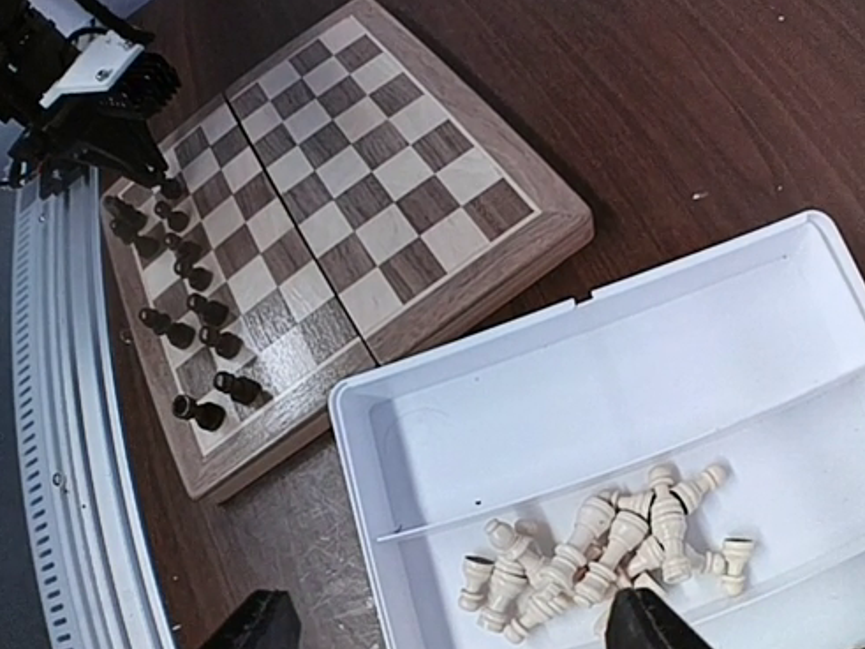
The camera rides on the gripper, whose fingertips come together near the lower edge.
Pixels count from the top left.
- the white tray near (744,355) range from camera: 28.5 centimetres
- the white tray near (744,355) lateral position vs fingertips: right by 15.6 centimetres
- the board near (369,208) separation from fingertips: 29.4 centimetres
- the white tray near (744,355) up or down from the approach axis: down
